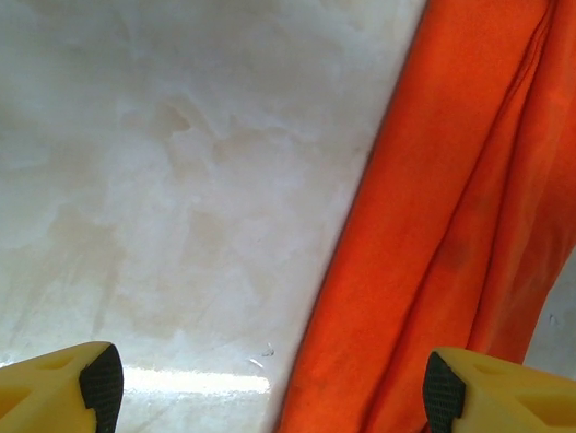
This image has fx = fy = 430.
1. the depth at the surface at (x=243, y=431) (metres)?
0.196
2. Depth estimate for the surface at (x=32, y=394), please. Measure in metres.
0.068
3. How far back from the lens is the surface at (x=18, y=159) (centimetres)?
13.3
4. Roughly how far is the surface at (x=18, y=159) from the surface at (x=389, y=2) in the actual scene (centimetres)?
16.5
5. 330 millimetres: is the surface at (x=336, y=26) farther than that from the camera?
no
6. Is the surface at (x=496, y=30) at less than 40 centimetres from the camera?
yes
